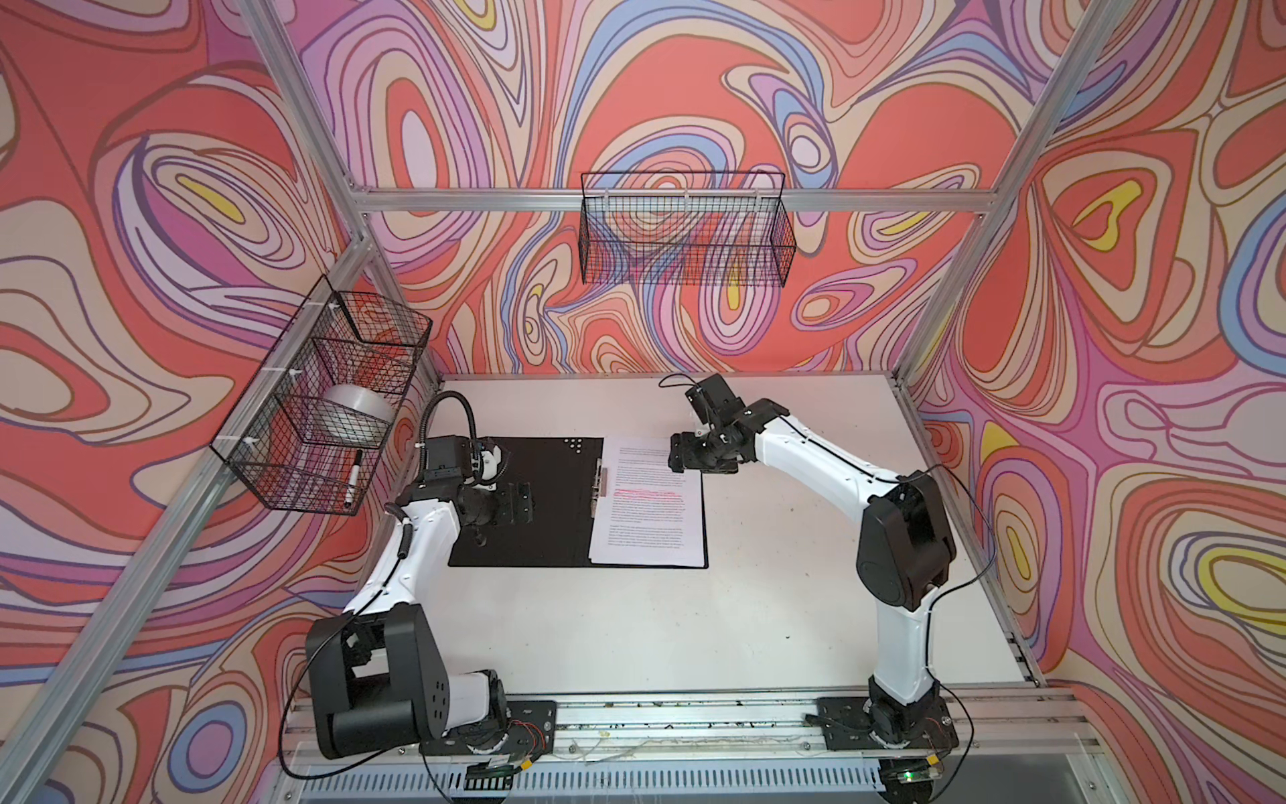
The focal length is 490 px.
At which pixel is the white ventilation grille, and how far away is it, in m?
(848, 780), 0.710 m
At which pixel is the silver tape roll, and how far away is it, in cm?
(360, 415), 71.3 cm
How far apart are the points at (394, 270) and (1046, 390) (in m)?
1.248
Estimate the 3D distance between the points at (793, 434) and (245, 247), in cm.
79.6
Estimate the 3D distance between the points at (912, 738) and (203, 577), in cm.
97.0
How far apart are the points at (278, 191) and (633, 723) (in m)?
0.988
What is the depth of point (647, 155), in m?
0.893
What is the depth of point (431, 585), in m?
0.518
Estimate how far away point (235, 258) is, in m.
0.672
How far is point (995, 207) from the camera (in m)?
0.928
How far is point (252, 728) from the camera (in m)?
0.684
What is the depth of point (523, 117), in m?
0.843
